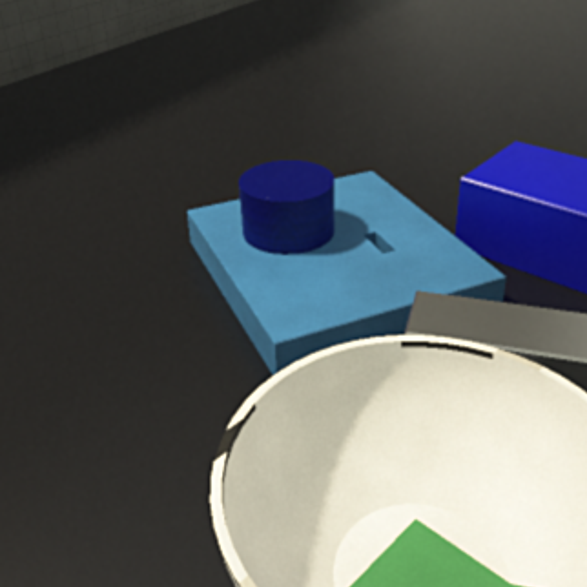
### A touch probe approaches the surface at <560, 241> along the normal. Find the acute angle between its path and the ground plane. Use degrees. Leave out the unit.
0

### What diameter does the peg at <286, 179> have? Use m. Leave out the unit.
0.041

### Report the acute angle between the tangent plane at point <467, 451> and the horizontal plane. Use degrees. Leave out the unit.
47

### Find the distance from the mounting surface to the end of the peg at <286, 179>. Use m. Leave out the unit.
0.025

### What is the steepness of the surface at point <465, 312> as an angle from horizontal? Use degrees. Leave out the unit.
0

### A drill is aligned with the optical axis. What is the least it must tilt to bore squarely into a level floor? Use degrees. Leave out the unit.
56

